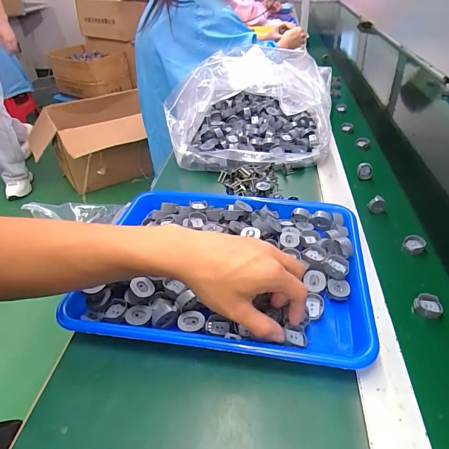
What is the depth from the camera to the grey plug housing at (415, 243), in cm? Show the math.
Edges: (402, 245), (426, 245)
Actual size parallel to the image plane ≈ 3.4 cm
Size in pixels = 426 − 402 = 24 px
Focal length ≈ 340 px
Depth = focal length × actual size ÷ size in pixels = 340 × 3.4 ÷ 24 = 48.2 cm
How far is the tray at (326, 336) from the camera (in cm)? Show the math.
Edges: (58, 304), (379, 348)
Actual size parallel to the image plane ≈ 41.0 cm
Size in pixels = √((379 − 58)² + (348 − 304)²) = 324 px
Depth = focal length × actual size ÷ size in pixels = 340 × 41.0 ÷ 324 = 43.0 cm
